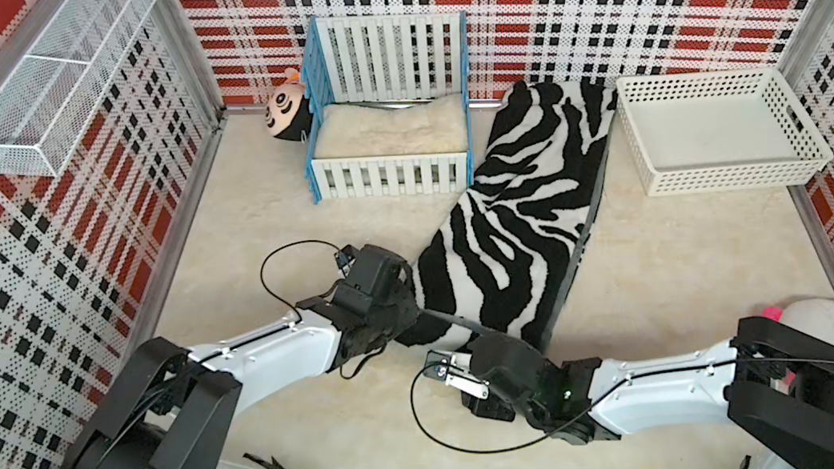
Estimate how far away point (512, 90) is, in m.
1.253
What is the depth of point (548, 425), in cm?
65.1
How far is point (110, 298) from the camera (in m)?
0.928
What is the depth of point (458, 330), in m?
0.884
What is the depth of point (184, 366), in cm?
48.5
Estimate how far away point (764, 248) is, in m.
1.027
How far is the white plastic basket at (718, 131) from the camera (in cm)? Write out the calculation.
Physical size ~ 36.5 cm
Edges: (623, 137), (813, 125)
Size in the image = sqrt((813 - 623)**2 + (137 - 125)**2) = 190 px
Focal length ~ 590 px
Depth = focal length * physical size / size in the image = 590 * 36.5 / 190 = 113.3 cm
